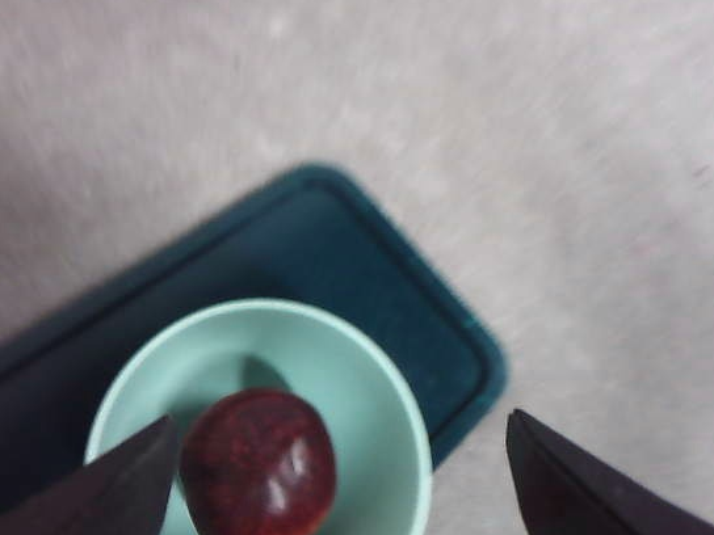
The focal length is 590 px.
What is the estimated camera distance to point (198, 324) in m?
0.226

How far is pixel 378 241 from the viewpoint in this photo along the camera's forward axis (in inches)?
12.72

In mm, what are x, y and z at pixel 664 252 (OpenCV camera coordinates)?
(197, -9, 389)

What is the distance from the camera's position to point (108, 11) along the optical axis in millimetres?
334

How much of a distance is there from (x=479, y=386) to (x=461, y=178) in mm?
128

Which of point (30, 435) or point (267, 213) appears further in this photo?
point (267, 213)

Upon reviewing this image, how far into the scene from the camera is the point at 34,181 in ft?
0.928

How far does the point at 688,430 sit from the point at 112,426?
0.306m

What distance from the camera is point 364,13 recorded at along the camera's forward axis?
0.392 meters

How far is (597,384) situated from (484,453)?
0.083 meters

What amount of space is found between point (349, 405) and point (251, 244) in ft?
0.320

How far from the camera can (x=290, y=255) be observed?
30.5cm

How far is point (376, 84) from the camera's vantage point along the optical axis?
0.371 meters

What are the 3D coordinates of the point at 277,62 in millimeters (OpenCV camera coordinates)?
(-47, -121, 355)

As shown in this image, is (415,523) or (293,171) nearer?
(415,523)

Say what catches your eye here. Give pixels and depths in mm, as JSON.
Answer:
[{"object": "plum", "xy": [260, 472], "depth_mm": 201}]

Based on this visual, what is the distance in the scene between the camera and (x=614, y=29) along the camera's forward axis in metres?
0.465

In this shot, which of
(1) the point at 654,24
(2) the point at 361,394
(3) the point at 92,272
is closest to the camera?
(2) the point at 361,394
